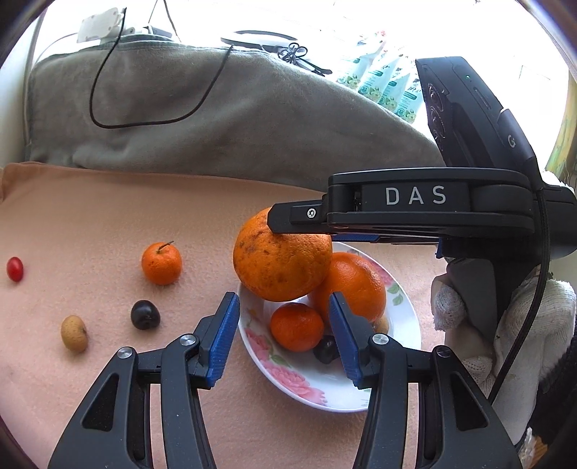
Is the surface at 229,354 further away from the camera than the surface at 266,172? nope
How far off is the surface at 383,176 from whoever took this picture? (Unit: centimeters) 6.7 cm
please estimate depth for the surface at 152,118
(Unit: centimeters) 20.9 cm
Compared with the surface at 278,189, is the surface at 322,220 farther from the camera? nope
Depth reading at the surface at 428,288? (Unit: centimeters) 28.9 cm
